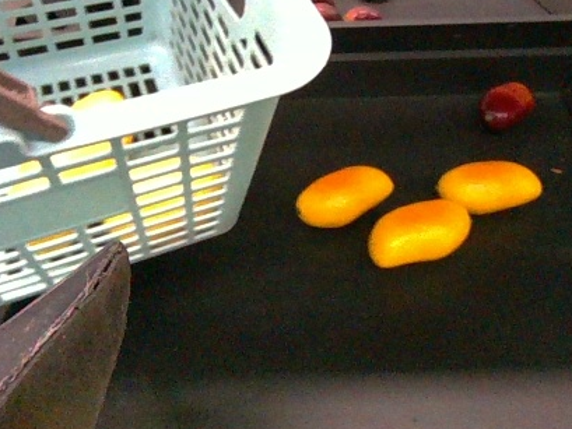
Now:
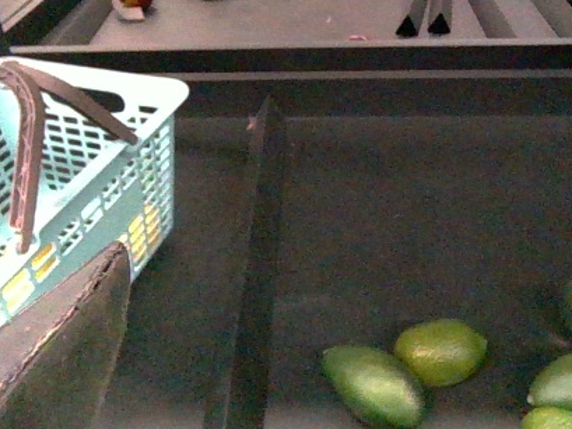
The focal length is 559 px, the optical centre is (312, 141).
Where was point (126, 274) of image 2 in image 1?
on the gripper
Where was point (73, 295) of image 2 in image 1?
on the gripper
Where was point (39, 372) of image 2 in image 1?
on the gripper
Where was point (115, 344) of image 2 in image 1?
on the gripper
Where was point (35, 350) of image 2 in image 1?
on the gripper
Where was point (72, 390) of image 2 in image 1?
on the gripper
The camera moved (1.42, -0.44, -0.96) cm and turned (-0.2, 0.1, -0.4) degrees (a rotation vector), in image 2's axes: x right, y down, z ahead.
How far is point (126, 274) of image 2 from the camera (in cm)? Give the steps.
Match in image 1: it moves with the camera, so can't triangulate
Depth by eye ≈ 9.7 cm
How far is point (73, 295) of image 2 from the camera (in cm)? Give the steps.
Match in image 1: it moves with the camera, so can't triangulate
Depth by eye ≈ 8.1 cm
